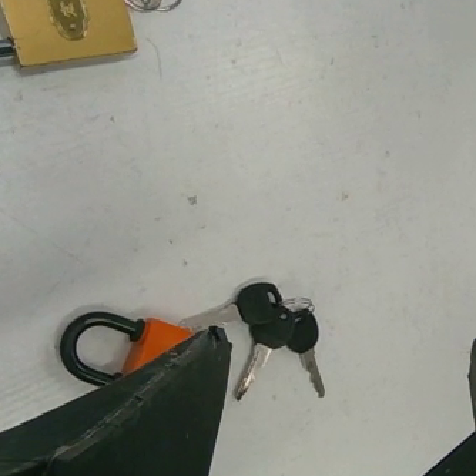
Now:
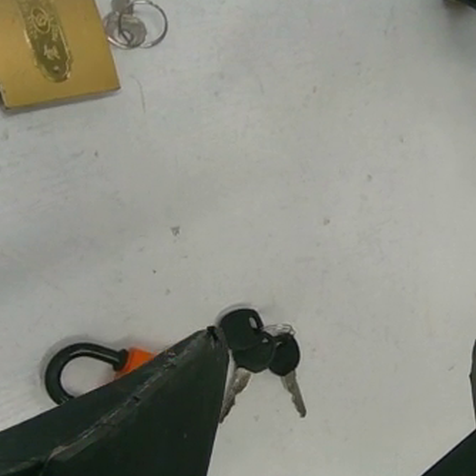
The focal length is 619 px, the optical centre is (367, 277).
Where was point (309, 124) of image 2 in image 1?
[327, 96]
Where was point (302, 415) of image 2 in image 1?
[321, 395]
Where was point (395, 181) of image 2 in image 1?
[413, 158]
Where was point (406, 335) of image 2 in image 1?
[425, 316]
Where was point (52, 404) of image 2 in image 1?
[64, 379]
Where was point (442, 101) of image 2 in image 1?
[459, 78]
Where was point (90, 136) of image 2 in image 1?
[106, 99]
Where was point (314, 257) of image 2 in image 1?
[332, 232]
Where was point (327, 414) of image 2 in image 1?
[345, 394]
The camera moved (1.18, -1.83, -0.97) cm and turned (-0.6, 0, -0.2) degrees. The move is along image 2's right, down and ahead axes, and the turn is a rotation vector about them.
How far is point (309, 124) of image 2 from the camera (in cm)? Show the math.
Same point in image 1: (327, 96)
Lens distortion: small
Corrected for the turn = (327, 96) rotated by (0.6, 0, 0.2) degrees = (328, 89)
Parallax in y = 89 - 124 = -35 px
Pixels from centre = 89 - 277 = -188 px
Depth = (focal length * move down - pixels from centre * move ahead) / parallax = (619 * (-1.83) - (-188) * (-0.97)) / (-35) = (-1132.77 - 182.36) / (-35) = -1315.13 / (-35) = 37.6 cm
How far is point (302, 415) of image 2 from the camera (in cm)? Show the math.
Same point in image 1: (321, 395)
Lens distortion: small
Corrected for the turn = (321, 395) rotated by (0.6, 0, 0.2) degrees = (321, 388)
Parallax in y = 388 - 415 = -27 px
Pixels from centre = 388 - 277 = 111 px
Depth = (focal length * move down - pixels from centre * move ahead) / parallax = (619 * (-1.83) - 111 * (-0.97)) / (-27) = (-1132.77 - (-107.67)) / (-27) = -1025.1 / (-27) = 38.0 cm
